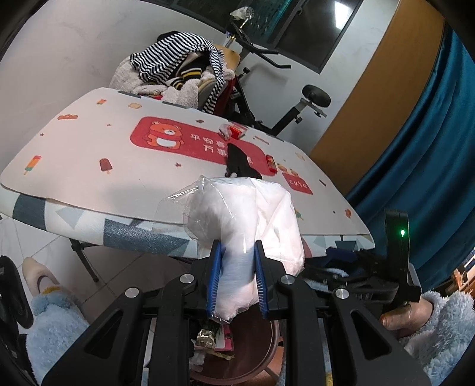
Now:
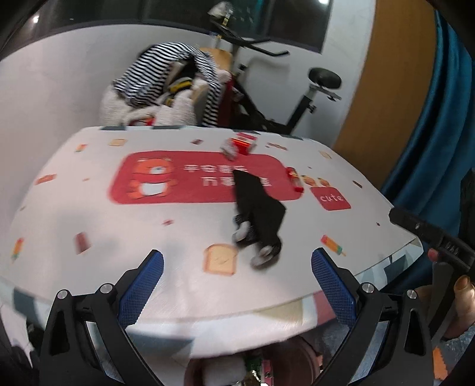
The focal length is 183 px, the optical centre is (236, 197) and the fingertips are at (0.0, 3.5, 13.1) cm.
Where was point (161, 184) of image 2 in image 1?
[172, 142]
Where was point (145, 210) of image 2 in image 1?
[160, 154]
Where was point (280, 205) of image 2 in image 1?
[259, 175]
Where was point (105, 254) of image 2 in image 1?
[126, 175]
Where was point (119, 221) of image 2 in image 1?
[139, 157]
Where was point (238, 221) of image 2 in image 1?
[228, 175]
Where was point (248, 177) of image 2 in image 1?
[239, 150]
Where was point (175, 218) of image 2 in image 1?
[183, 164]
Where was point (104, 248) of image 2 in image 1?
[125, 171]
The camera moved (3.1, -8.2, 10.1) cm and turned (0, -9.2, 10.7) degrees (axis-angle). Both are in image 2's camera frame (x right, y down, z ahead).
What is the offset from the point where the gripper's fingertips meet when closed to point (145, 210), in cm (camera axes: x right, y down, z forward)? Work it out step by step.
Same point in image 1: (160, 154)
Lens distortion: too large to triangulate
Estimated depth ≈ 26.1 cm
Right of the camera ≈ -14.1 cm
Down from the camera ≈ 1.9 cm
From the fingertips = (right, down, depth) - fingertips = (-14.1, 1.9, 26.1) - (0.0, 3.5, 13.1) = (-14.1, -1.6, 13.0) cm
Is that point where the fingertips would close? no
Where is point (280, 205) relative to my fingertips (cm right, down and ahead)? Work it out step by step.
Same point in image 1: (259, 175)
Lens distortion: small
Without the rotation = (259, 175) rotated by (0, 9.2, -10.7) degrees = (285, 167)
Shift in y = 167 - 205 = -38 px
Pixels from centre = 167 - 197 = -30 px
Depth = (focal length × move down - pixels from centre × move ahead) / shift = (183 × (-8.2) - (-30) × 10.1) / (-38) = (-1500.6 - (-303)) / (-38) = -1197.6 / (-38) = 31.5 cm
Right of the camera ≈ 7.9 cm
Down from the camera ≈ 1.3 cm
From the fingertips = (right, down, depth) - fingertips = (7.9, 1.3, 31.5) - (0.0, 3.5, 13.1) = (7.9, -2.2, 18.4) cm
Is that point where the fingertips would close? no
